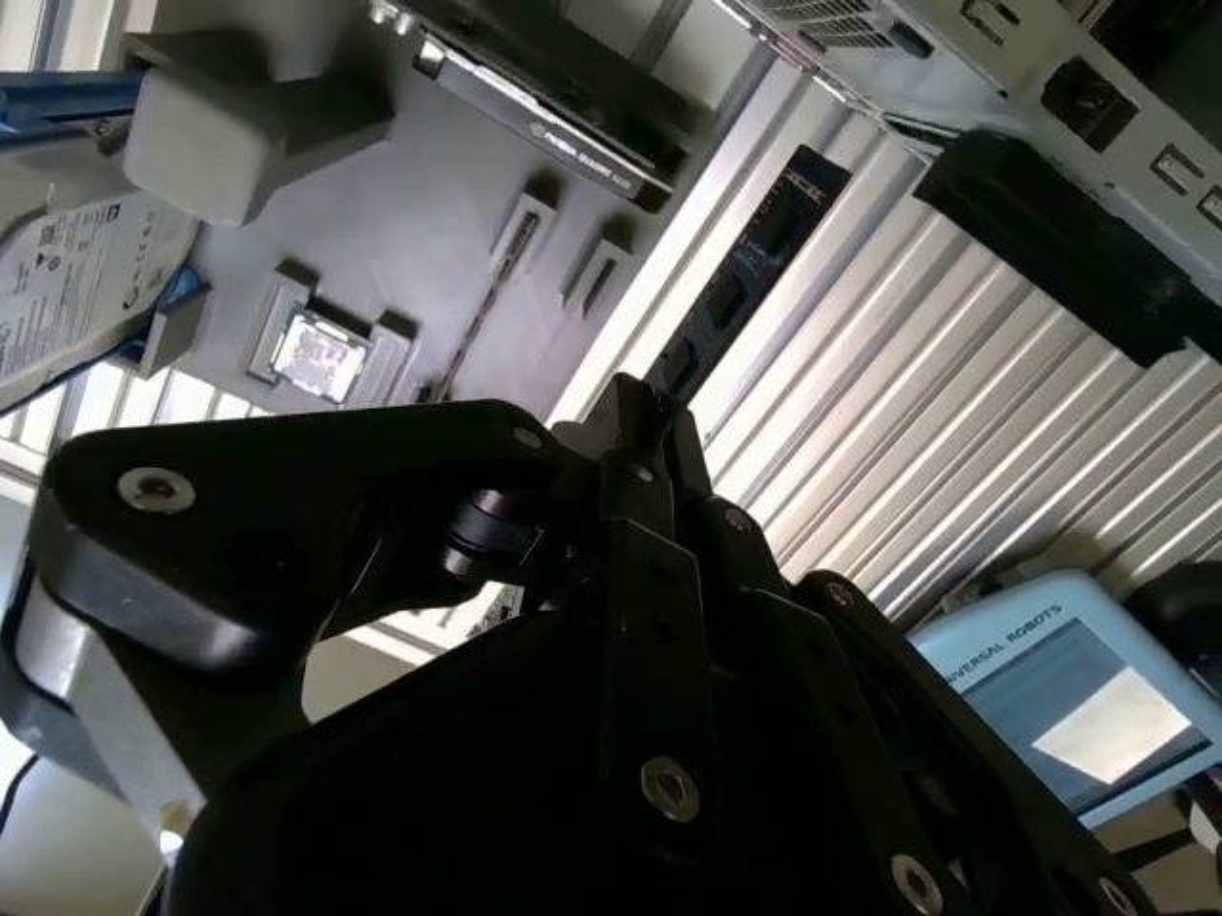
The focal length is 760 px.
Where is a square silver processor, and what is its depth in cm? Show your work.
Position in the image: (319, 357)
Edges: (281, 338), (358, 377)
Apparent size = √((358 - 281)² + (377 - 338)²) = 86 px
Real size ≈ 3.6 cm
Depth = focal length × real size / apparent size = 760 × 3.6 / 86 = 31.8 cm
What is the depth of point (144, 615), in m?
0.065
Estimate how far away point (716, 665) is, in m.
0.097
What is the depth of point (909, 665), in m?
0.107
